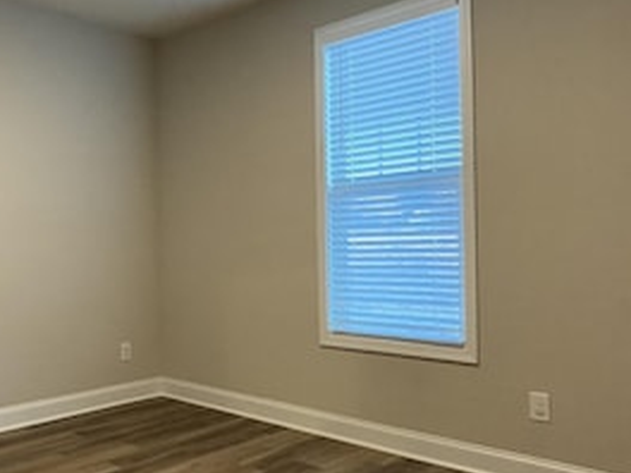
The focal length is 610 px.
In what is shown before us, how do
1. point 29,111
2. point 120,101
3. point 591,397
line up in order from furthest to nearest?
point 120,101, point 29,111, point 591,397

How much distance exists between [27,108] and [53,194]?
58 centimetres

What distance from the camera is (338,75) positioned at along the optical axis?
3794mm

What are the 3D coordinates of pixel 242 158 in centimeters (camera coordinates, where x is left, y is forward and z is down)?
(53, 414, -52)

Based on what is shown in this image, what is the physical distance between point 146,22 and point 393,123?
1.93 metres

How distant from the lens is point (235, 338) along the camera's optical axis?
4164mm

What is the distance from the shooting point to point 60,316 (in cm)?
380

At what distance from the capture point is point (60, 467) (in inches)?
113

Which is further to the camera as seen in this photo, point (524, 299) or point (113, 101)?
point (113, 101)

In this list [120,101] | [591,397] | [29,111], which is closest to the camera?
[591,397]

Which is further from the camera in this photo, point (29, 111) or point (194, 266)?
point (194, 266)

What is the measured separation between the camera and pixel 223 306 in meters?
4.23

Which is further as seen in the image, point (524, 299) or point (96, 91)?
point (96, 91)

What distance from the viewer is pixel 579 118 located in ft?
10.2

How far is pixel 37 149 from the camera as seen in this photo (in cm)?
366

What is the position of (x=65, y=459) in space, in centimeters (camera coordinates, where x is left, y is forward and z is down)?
(131, 297, 118)

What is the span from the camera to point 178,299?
14.6 ft

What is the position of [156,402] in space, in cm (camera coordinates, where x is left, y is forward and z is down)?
(118, 428, 121)

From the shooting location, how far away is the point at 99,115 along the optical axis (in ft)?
13.5

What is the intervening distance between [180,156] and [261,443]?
2.12 m

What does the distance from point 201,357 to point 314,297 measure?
105cm

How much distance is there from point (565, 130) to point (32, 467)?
2.98 m

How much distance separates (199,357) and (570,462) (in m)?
2.30
